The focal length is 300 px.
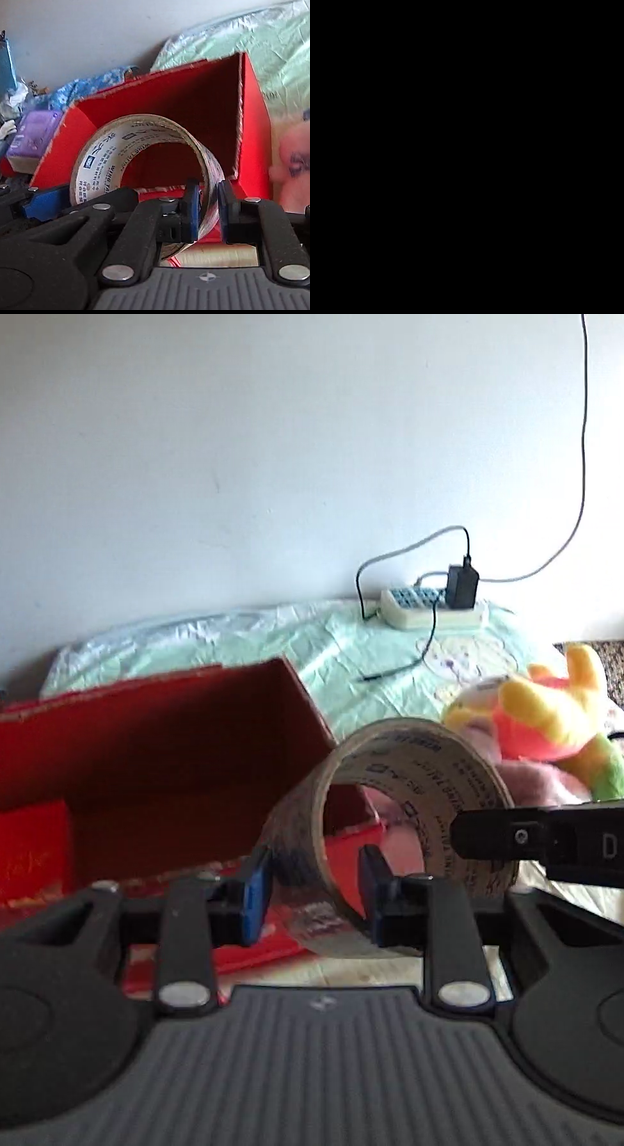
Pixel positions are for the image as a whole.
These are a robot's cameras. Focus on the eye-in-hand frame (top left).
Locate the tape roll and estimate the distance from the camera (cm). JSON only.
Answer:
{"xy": [142, 128], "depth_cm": 15.3}

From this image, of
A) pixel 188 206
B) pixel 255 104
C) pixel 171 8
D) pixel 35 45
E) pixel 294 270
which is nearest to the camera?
pixel 294 270

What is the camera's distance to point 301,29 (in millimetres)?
498

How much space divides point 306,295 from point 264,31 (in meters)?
0.616

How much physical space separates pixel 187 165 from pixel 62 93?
22.60 inches

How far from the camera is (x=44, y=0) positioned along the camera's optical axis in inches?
30.04

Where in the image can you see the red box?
[253,112]

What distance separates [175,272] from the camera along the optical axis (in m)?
0.062

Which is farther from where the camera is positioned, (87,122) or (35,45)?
(35,45)

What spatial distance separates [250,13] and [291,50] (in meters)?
0.194

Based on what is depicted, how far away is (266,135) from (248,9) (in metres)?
0.416

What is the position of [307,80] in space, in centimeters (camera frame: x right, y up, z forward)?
(23.5, 11.2, 41.5)

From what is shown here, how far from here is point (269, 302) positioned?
0.163 ft

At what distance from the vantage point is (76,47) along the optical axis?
870 millimetres

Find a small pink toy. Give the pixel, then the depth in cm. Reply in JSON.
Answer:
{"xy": [300, 169], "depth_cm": 28.7}

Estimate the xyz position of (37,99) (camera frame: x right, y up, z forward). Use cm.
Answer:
(-41.5, 17.9, 99.2)

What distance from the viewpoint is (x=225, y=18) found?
0.648 meters

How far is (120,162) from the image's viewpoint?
17.0 cm

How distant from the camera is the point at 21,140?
60.8 centimetres

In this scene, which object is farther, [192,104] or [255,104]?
[192,104]
